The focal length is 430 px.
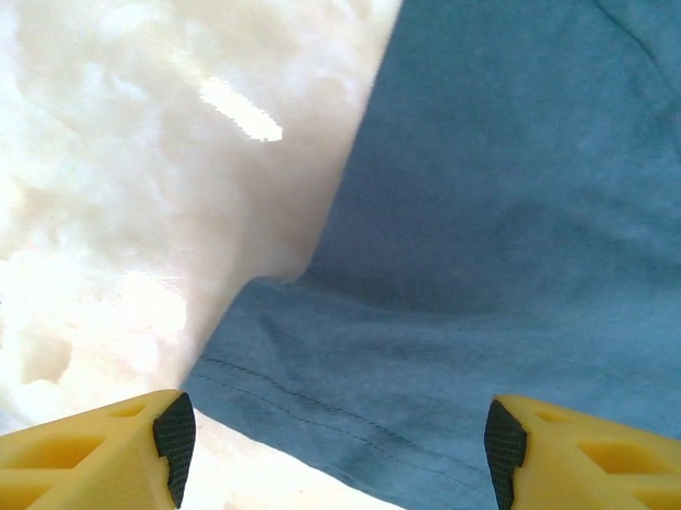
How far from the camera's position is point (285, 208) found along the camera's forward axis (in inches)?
5.02

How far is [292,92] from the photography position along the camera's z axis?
12.2cm

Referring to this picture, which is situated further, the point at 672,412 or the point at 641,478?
the point at 672,412

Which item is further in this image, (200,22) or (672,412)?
(672,412)

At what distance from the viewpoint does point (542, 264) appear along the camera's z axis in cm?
13.7

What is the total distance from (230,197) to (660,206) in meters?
0.134

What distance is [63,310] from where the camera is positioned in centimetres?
12.8

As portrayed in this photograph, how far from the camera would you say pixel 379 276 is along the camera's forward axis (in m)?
0.133

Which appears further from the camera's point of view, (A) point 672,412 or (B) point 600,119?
(A) point 672,412

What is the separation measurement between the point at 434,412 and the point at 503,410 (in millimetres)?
63

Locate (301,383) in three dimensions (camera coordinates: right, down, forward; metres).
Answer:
(-0.012, 0.041, 0.139)

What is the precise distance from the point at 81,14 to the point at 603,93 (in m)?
0.148

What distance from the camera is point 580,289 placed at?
0.140 meters

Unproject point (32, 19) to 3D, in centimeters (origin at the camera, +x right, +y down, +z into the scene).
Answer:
(-8.1, -6.2, 11.2)

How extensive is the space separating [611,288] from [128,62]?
0.161 meters

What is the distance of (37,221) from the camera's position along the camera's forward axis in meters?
0.122

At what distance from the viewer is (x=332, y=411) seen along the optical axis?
0.142 metres

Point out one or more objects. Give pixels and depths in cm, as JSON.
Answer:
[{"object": "stitched hem", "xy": [355, 417], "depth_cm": 14.3}]
